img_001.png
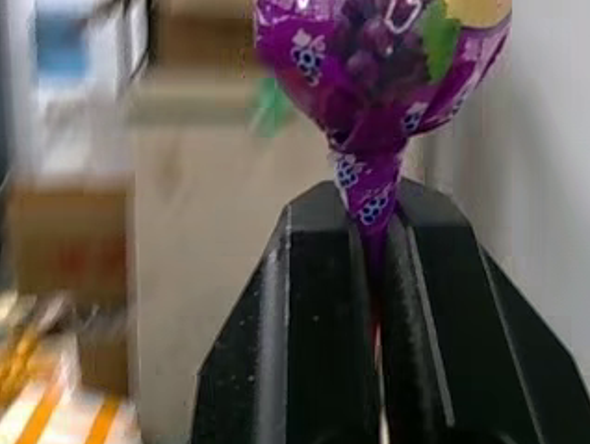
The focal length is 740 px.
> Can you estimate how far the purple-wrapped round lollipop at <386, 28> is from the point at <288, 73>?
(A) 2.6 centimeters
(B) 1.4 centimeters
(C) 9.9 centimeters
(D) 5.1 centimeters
B
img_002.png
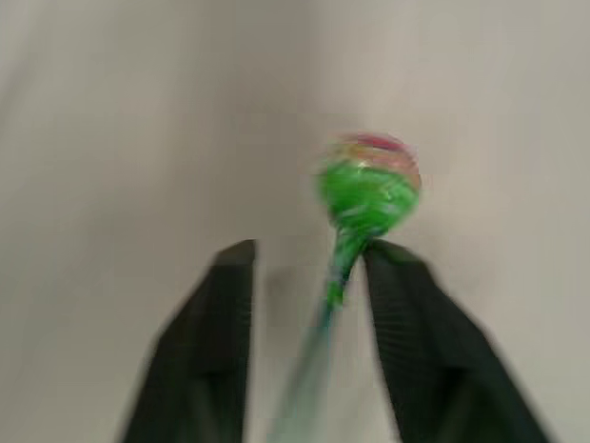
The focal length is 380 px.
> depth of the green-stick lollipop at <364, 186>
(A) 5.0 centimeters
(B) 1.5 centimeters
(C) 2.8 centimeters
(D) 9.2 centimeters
D
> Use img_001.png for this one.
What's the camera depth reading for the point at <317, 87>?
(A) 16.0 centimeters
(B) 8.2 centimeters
B
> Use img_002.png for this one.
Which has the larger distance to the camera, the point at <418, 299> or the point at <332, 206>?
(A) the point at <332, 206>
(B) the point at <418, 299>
A
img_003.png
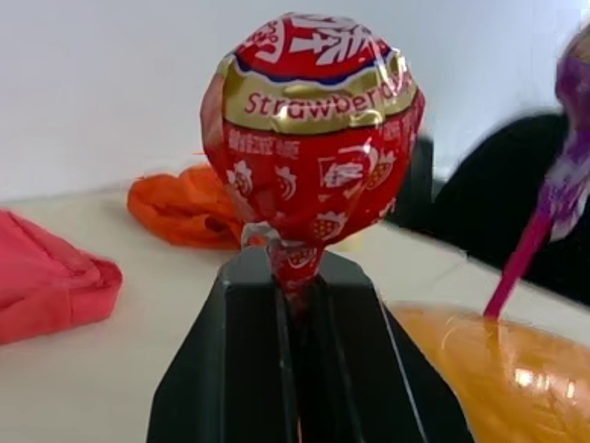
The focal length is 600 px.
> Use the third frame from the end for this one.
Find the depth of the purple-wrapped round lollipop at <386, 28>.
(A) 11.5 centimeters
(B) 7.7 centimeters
B
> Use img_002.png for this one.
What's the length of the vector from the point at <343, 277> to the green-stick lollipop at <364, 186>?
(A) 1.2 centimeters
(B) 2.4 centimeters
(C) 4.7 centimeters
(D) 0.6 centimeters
B
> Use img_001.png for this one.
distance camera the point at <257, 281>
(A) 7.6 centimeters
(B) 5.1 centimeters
A
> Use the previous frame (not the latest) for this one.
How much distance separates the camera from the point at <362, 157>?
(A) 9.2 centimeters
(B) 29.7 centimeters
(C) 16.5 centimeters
A
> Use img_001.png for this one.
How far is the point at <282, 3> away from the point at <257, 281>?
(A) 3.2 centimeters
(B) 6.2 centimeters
A
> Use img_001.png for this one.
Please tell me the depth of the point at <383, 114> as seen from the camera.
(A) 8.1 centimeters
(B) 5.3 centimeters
A
